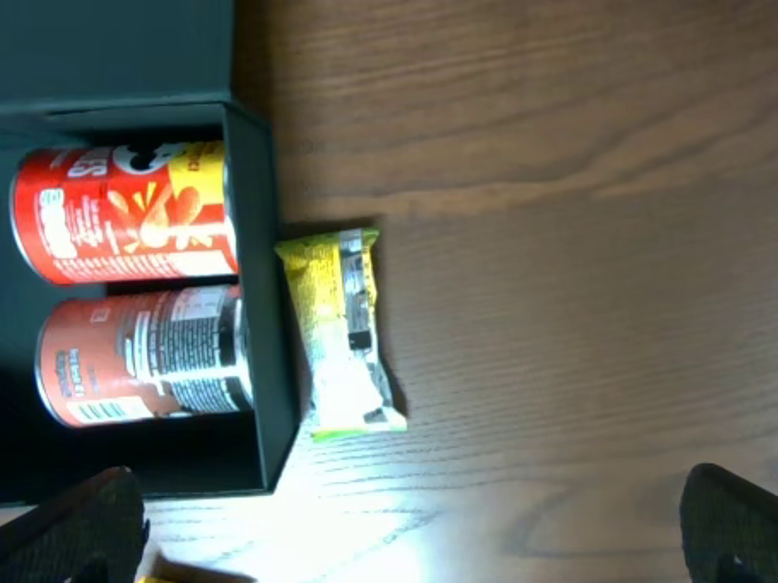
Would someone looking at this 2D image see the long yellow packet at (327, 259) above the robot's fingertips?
Yes.
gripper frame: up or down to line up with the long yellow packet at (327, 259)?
Shift down.
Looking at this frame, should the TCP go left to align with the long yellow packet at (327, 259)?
yes
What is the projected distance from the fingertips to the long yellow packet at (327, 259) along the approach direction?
I'd say 21 cm.
